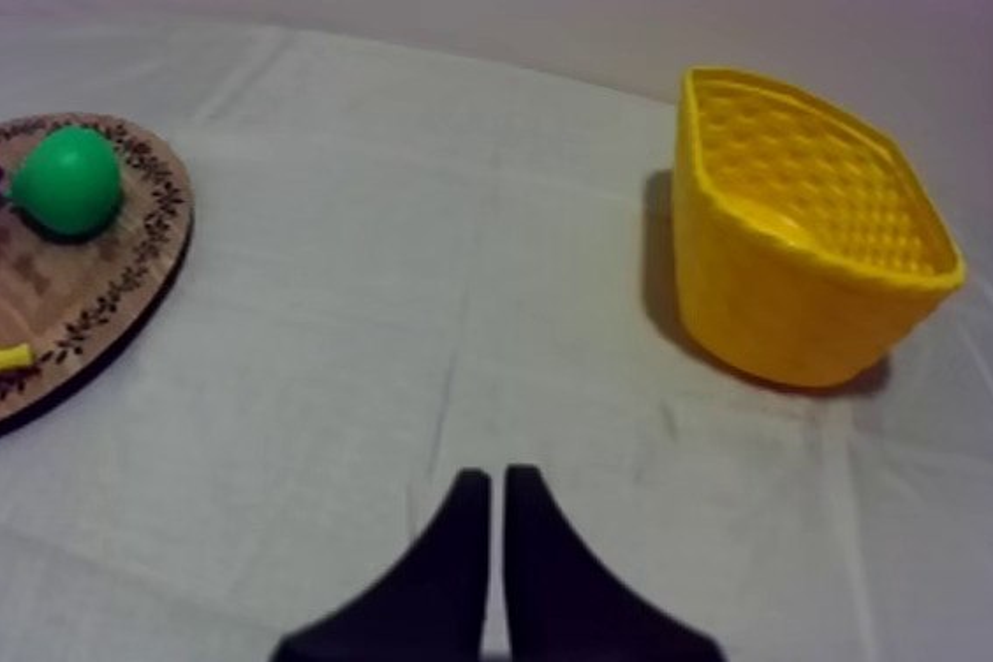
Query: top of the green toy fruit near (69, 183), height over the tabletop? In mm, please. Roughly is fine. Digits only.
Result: 55
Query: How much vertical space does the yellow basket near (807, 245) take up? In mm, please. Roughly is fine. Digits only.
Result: 103
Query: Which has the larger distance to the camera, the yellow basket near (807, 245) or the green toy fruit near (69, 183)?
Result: yellow basket
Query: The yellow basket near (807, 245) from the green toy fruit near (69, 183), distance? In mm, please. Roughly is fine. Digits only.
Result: 506
